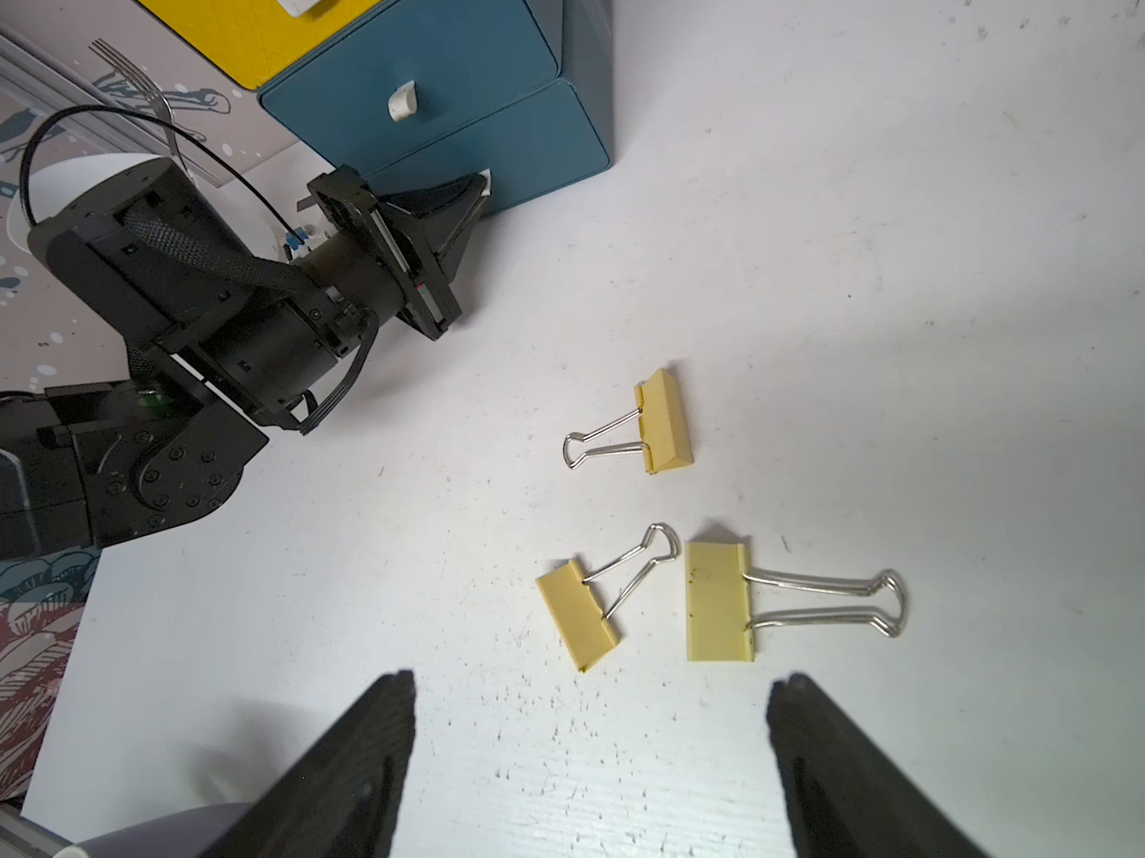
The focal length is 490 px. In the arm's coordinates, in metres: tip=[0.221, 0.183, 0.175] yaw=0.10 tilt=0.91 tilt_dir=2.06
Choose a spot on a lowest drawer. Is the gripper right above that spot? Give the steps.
Lowest drawer: at (538, 141)
Where the gripper would land: (738, 652)
Gap right in the image: about -0.097 m
Gap up in the image: about 0.301 m
Image right, in the arm's axes = (cos(yaw), sin(yaw)) = (cos(0.10), sin(0.10)) = (0.995, 0.100)
Image up, in the arm's axes = (-sin(yaw), cos(yaw)) = (-0.100, 0.995)
Move = gap right * image right + gap up * image up = -0.097 * (0.995, 0.100) + 0.301 * (-0.100, 0.995) = (-0.127, 0.290) m
Goal = tip + move = (0.221, 0.183) + (-0.127, 0.290) = (0.094, 0.473) m
Length of the move = sqrt((-0.127)^2 + 0.290^2) = 0.317 m
Lined up (within 0.02 m)? 0.317 >= 0.02, so no
